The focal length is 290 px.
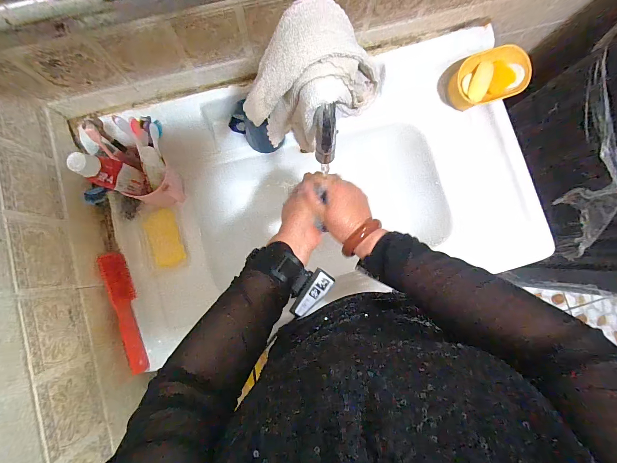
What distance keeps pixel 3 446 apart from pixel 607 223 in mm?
1000

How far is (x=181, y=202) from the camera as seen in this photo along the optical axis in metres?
0.541

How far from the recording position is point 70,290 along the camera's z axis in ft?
1.344

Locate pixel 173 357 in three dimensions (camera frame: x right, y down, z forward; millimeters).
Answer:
(-143, 133, 302)

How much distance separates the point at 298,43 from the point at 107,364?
0.512m

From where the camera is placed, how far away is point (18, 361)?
31.5 centimetres

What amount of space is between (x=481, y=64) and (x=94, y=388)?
853mm

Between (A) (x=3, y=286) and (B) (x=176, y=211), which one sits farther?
(B) (x=176, y=211)

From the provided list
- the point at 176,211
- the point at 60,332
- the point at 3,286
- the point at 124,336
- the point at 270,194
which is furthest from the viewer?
the point at 270,194

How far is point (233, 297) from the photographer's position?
13.58 inches

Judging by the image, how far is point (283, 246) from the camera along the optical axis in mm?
374

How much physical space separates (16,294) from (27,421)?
138mm

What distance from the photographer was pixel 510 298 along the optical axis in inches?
11.18

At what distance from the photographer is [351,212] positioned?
390 mm

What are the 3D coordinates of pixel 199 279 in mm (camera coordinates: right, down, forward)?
(-215, 95, 560)

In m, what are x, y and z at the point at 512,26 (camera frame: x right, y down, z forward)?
(0.403, -0.407, 0.567)

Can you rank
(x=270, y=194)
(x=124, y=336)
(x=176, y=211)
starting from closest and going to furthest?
(x=124, y=336)
(x=176, y=211)
(x=270, y=194)

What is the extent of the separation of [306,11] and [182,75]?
0.311m

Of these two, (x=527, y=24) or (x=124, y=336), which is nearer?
(x=124, y=336)

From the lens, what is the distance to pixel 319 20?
0.806 ft

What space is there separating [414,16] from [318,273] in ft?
1.539

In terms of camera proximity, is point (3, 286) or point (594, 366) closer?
point (594, 366)

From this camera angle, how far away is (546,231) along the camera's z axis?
0.542m
